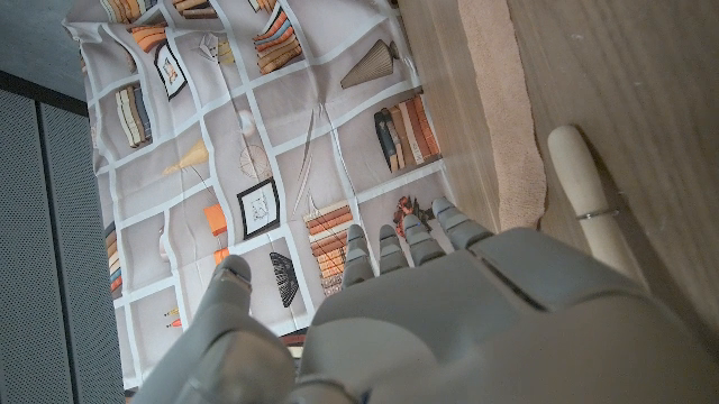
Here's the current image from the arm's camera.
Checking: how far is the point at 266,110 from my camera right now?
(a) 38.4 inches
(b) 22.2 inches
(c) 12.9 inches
(b) 22.2 inches
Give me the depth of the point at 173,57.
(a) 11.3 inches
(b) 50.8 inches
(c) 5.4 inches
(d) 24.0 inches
(d) 24.0 inches
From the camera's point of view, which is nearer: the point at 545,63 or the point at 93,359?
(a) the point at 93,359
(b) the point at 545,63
(b) the point at 545,63
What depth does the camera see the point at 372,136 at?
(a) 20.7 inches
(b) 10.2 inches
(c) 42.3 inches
(a) 20.7 inches
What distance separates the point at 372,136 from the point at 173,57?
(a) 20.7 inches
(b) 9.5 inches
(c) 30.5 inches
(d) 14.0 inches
(a) 20.7 inches
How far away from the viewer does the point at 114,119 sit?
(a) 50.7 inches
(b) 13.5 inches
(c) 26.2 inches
(c) 26.2 inches
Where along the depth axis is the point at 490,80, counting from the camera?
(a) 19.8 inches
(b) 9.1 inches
(b) 9.1 inches
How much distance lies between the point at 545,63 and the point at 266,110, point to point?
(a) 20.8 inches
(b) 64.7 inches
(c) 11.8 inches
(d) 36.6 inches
(a) 20.8 inches
